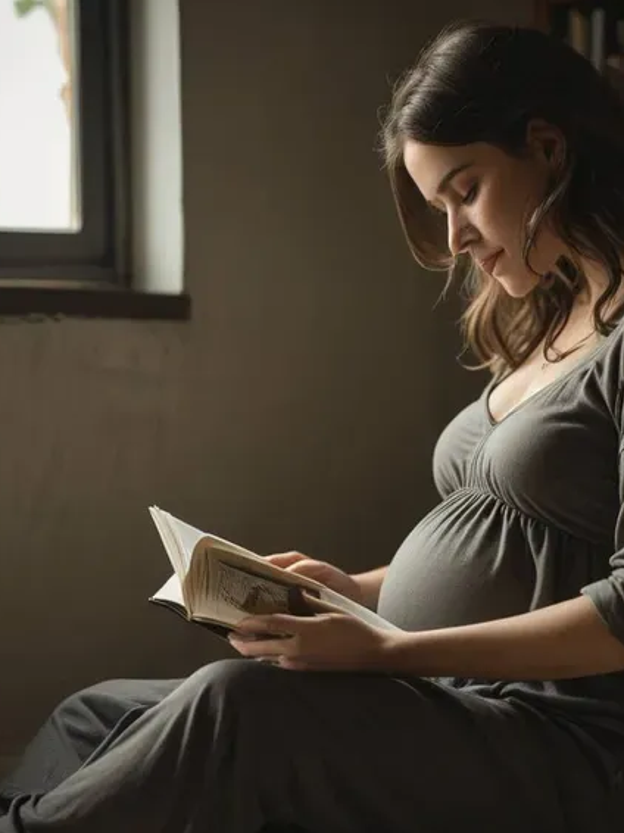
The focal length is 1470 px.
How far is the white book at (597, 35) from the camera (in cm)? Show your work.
Edges: (598, 7), (597, 69)
True span ≈ 8.9 cm
Span in pixels = √((598 − 597)² + (69 − 7)²) = 62 px
Depth = focal length × true span ÷ span in pixels = 1470 × 8.9 ÷ 62 = 211.0 cm
